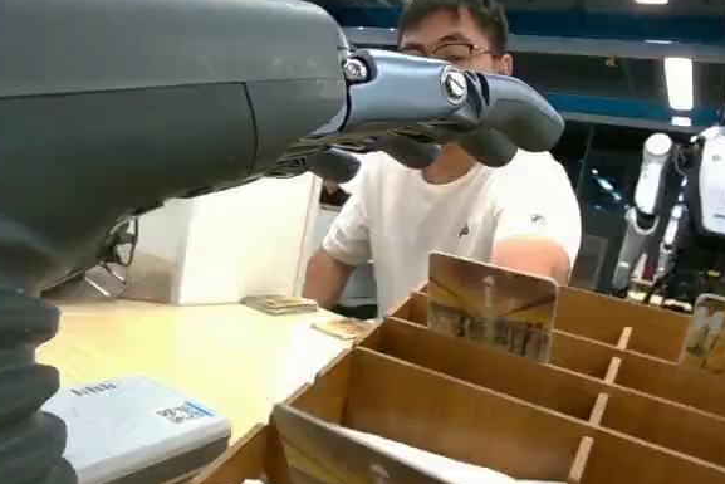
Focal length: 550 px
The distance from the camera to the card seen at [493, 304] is 21.7cm.
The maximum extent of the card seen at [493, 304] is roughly 5.1cm.
